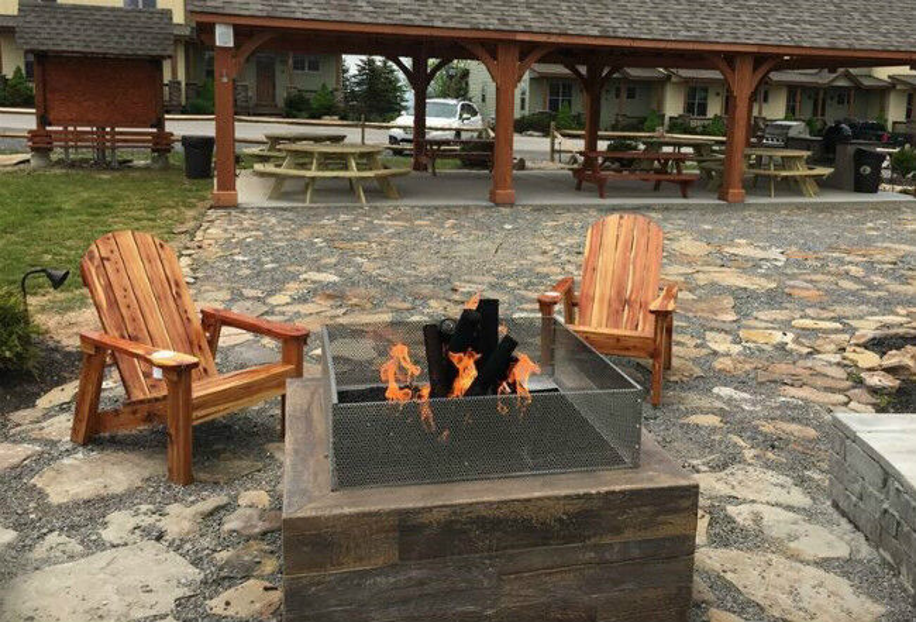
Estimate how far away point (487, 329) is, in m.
3.420
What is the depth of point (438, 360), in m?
3.352
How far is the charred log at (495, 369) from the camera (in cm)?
328.7
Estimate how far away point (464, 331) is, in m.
3.369
